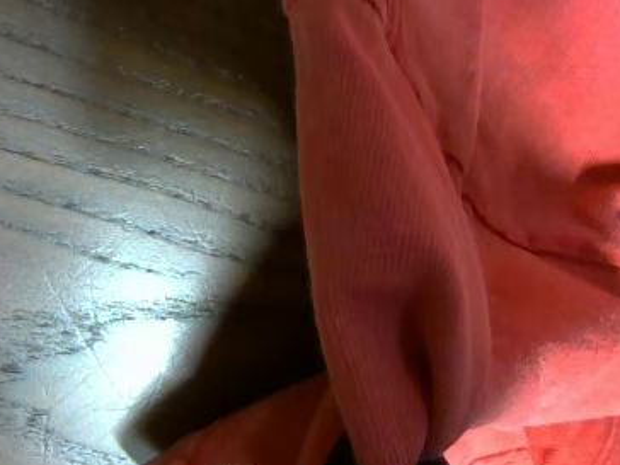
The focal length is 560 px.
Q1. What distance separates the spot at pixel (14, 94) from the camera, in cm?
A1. 12 cm, roughly.

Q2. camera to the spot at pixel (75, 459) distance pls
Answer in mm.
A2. About 155 mm from the camera.

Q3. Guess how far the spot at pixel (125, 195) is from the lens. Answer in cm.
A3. The camera is 13 cm from the spot at pixel (125, 195).

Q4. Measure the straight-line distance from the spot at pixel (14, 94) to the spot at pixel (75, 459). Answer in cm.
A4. It comes to 10 cm.

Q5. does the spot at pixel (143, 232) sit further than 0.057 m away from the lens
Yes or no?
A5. yes

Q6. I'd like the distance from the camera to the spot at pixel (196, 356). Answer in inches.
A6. 6 in from the camera.

